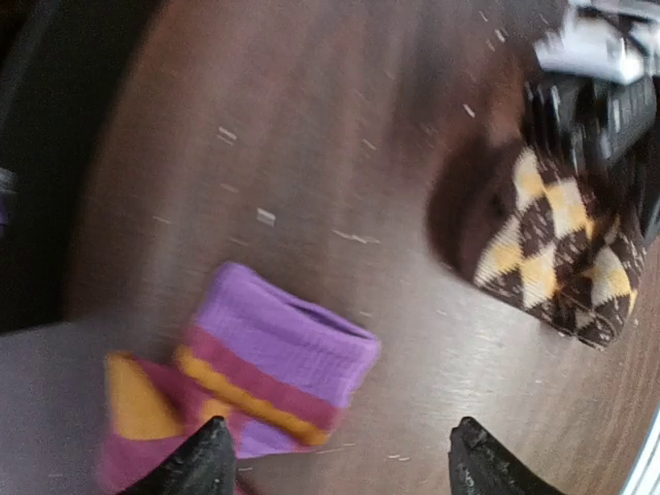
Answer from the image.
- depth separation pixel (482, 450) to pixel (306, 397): 3.4 inches
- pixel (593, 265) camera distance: 5.8 inches
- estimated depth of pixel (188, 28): 6.4 inches
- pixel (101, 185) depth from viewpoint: 6.4 inches
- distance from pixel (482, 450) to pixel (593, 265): 5.2 inches
